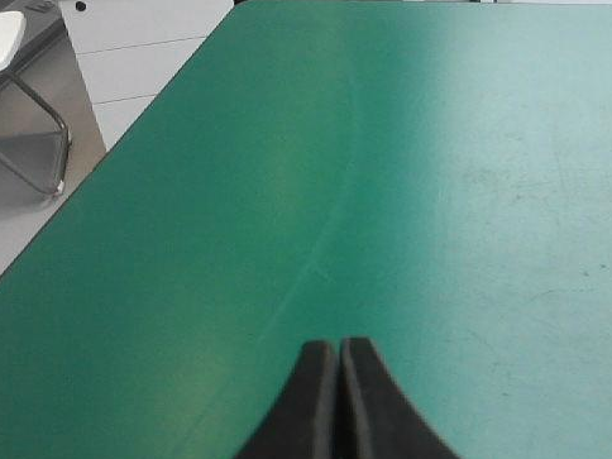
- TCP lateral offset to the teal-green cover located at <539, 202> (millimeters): right 146
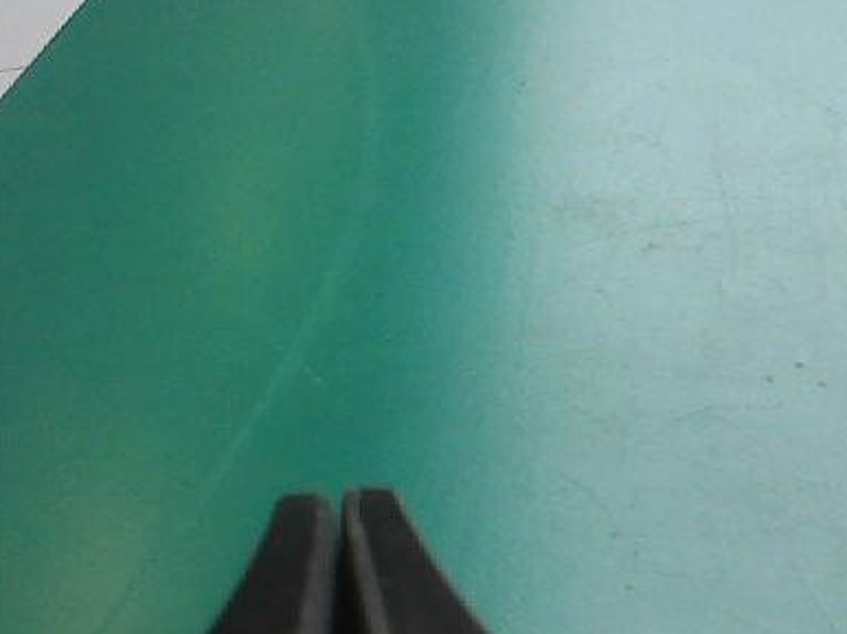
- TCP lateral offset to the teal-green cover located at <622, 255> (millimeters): right 121
